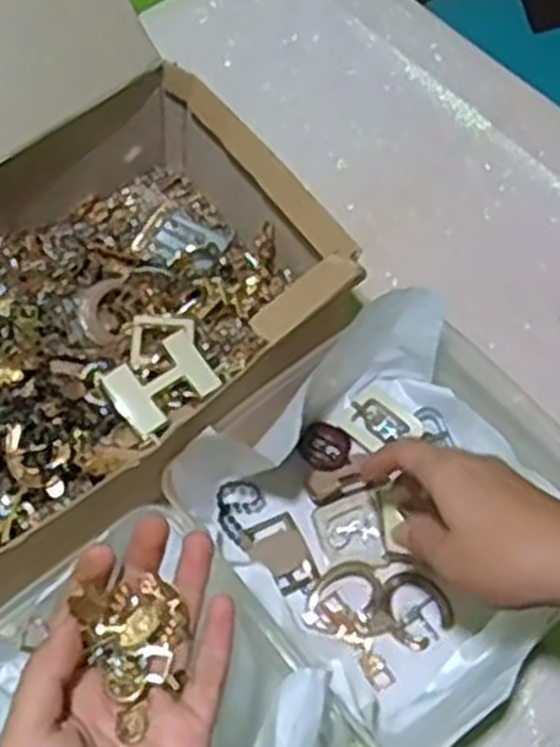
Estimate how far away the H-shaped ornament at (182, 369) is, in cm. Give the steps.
Edge pixels: (117, 412), (204, 358)
Actual size ≈ 5.8 cm
Size in pixels = sqrt((204 - 117)^2 + (412 - 358)^2) = 102 px
Focal length ≈ 950 px
Distance = focal length * actual size / size in pixels = 950 * 5.8 / 102 = 54.0 cm
